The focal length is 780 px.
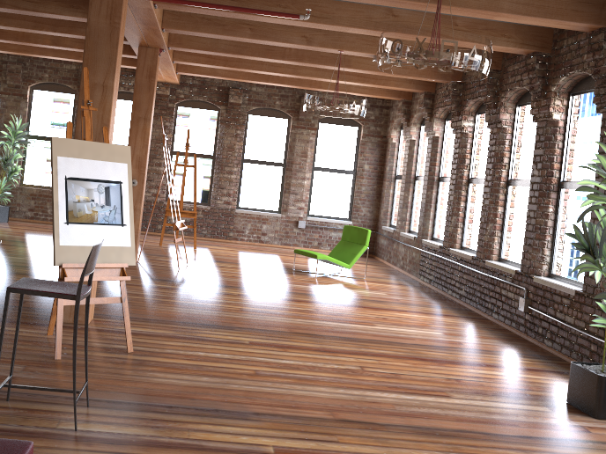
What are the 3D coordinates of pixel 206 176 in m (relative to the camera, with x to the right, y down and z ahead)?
(-2.00, -1.05, 16.05)

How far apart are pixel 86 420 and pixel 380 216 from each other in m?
12.3

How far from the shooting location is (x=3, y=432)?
13.1 feet

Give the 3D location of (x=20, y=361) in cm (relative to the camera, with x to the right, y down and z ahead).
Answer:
(-194, 92, 534)

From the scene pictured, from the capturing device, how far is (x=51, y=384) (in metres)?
4.89

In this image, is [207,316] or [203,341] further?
[207,316]

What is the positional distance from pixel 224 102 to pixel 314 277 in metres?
5.45

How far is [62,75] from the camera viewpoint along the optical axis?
50.3 ft

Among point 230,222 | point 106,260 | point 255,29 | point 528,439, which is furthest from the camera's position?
point 230,222

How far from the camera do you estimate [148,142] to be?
10959 millimetres

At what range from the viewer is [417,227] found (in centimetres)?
1391

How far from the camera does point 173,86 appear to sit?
1562 cm

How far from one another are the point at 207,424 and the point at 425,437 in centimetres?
131

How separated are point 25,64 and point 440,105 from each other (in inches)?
328

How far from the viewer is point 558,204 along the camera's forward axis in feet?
27.9

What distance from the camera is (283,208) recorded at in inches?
638

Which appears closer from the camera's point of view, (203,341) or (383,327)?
(203,341)

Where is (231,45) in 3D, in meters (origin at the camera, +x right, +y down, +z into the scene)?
(-1.03, -2.60, 10.99)

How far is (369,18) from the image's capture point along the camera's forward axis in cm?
827

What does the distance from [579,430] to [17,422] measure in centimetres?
355

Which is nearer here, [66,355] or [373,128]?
[66,355]

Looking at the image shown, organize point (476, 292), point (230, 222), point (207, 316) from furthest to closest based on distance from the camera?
point (230, 222) > point (476, 292) > point (207, 316)

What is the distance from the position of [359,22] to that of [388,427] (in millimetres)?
4801
